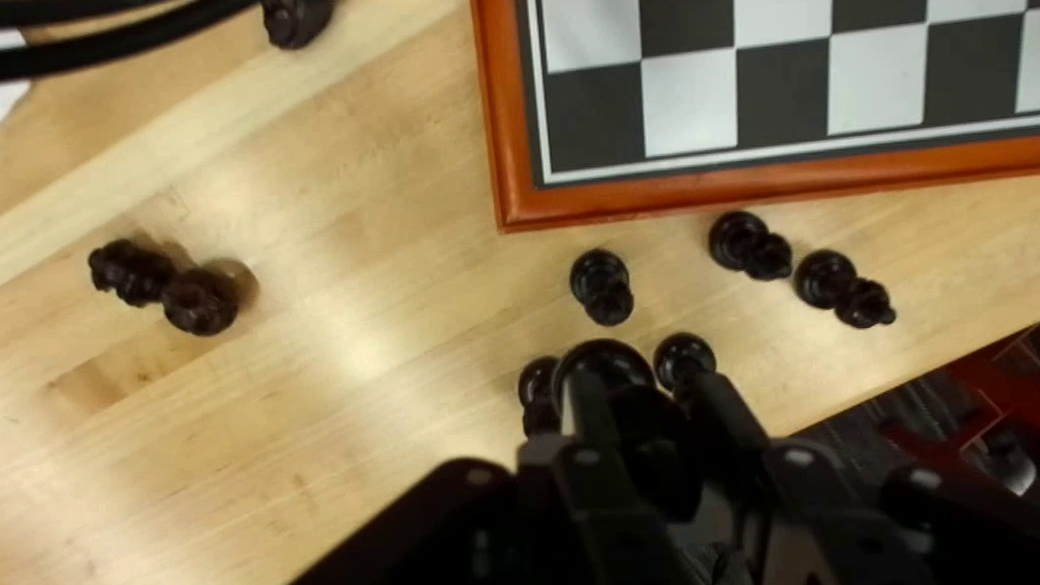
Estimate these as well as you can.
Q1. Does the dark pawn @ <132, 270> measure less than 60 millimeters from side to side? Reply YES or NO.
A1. YES

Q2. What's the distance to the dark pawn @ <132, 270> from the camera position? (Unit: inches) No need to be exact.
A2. 14

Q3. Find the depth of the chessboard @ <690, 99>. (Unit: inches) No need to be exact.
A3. 12

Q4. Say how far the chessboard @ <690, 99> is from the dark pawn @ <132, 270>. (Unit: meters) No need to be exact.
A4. 0.27

